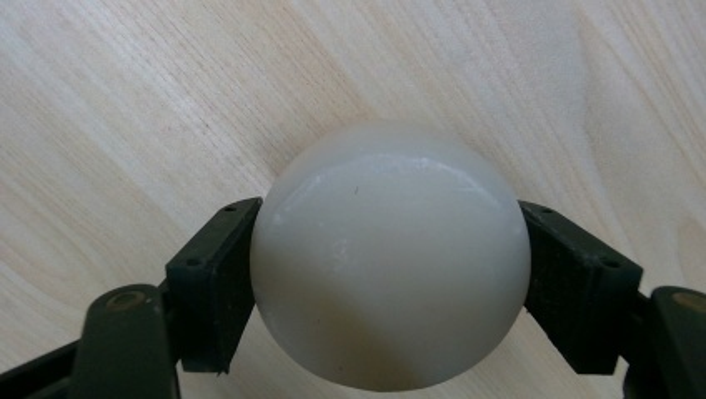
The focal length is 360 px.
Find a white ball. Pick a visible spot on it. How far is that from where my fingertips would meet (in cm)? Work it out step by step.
Where the fingertips would meet: at (381, 220), depth ≈ 11.2 cm
White ball: at (390, 250), depth ≈ 7.5 cm
Ahead = object depth − fingertip depth = 7.5 − 11.2 = -3.7 cm
Right of the fingertips ≈ -0.1 cm
Down from the fingertips ≈ 0.4 cm
Distance = √(ahead² + right² + down²) = √((-3.7)² + (-0.1)² + 0.4²) = 3.7 cm
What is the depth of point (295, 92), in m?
0.121
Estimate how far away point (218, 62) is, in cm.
11.8
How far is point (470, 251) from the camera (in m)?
0.076
